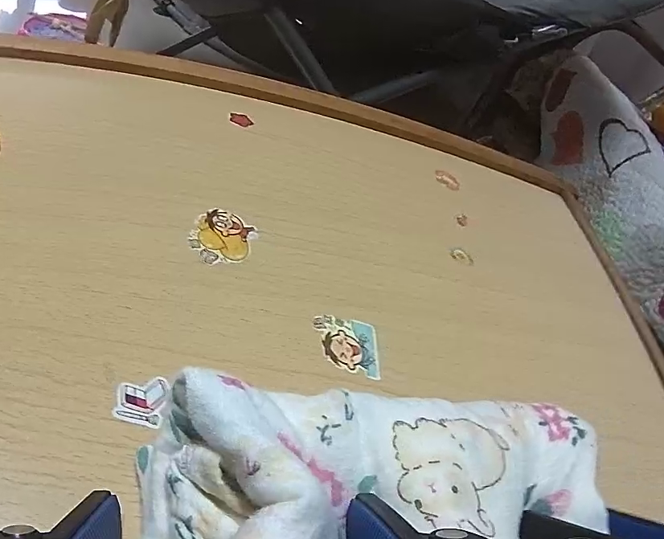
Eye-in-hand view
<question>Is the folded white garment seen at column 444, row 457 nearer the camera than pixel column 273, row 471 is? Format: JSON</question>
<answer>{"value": false}</answer>
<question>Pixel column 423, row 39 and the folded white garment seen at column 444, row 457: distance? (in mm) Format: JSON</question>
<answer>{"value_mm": 684}</answer>
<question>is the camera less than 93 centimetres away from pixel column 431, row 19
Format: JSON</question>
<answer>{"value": true}</answer>
